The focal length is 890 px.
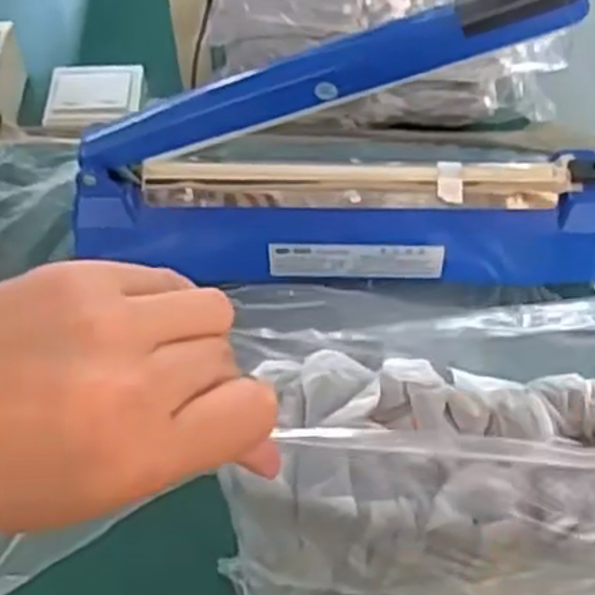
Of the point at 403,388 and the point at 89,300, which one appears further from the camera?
the point at 403,388

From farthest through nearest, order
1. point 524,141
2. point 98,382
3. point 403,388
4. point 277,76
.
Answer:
point 524,141
point 277,76
point 403,388
point 98,382

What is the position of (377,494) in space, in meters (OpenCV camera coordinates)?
(0.032, 0.075, 0.352)

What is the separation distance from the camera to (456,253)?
685mm

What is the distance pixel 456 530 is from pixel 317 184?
1.147 feet

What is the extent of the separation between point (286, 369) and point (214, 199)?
30.0cm

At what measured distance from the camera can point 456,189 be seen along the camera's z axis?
2.104 ft

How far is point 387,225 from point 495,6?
0.693 ft

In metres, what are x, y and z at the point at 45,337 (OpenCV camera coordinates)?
(-0.068, 0.010, 0.255)

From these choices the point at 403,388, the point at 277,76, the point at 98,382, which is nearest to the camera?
the point at 98,382

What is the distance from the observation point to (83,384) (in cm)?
24.4

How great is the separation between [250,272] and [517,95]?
353 millimetres

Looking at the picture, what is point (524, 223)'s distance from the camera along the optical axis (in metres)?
0.682

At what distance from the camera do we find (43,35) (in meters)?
1.499

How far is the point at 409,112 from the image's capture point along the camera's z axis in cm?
82.5

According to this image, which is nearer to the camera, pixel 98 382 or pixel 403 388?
pixel 98 382

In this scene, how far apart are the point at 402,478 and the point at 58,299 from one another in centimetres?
16.4

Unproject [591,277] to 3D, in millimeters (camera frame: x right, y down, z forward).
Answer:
(231, -15, 683)

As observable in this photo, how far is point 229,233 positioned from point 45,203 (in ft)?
0.548

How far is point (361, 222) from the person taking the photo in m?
0.665

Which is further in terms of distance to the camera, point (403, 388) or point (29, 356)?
point (403, 388)

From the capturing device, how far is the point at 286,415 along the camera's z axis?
1.211ft

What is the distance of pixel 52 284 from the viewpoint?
264mm
